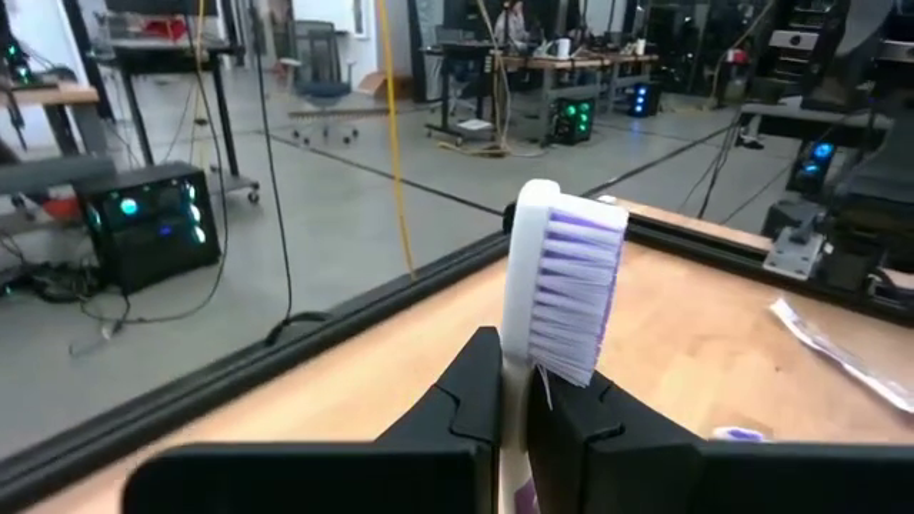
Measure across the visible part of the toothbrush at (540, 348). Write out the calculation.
Actual span ≈ 1.7 cm
Opposite edges: (501, 341), (597, 360)
Span in the image = sqrt((597 - 501)^2 + (360 - 341)^2) = 98 px
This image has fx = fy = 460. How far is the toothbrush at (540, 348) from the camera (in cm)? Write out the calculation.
Distance = focal length * actual span / span in the image = 460 * 1.7 / 98 = 8.0 cm
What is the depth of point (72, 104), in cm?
207.4
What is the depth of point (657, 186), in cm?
384.9
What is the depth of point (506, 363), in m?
0.085
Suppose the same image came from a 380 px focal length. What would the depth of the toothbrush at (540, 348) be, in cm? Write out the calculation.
Distance = focal length * actual span / span in the image = 380 * 1.7 / 98 = 6.6 cm
